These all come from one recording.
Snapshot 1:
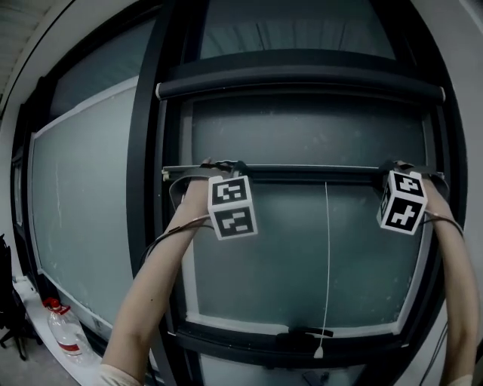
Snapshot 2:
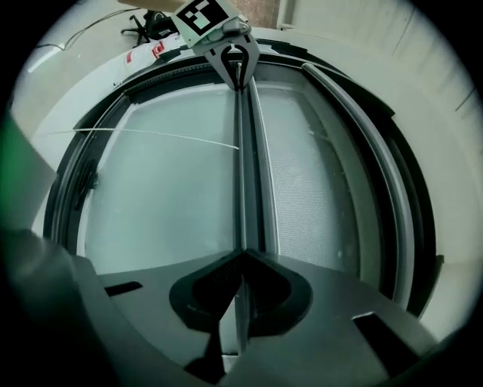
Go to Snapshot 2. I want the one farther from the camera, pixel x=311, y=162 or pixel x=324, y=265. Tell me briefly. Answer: It's pixel x=311, y=162.
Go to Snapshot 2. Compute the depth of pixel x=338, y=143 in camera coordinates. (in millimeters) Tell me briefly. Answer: Somewhere near 206 mm.
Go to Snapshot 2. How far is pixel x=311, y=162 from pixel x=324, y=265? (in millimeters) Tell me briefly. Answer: Straight line: 202 mm.
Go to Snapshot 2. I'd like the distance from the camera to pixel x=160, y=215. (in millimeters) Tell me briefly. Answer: That's 177 mm.
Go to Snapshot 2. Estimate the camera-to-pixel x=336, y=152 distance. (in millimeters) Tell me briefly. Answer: Approximately 222 mm.
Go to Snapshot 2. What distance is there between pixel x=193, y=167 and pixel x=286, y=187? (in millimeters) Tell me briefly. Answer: Just about 179 mm.
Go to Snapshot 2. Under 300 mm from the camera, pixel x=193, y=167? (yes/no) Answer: yes
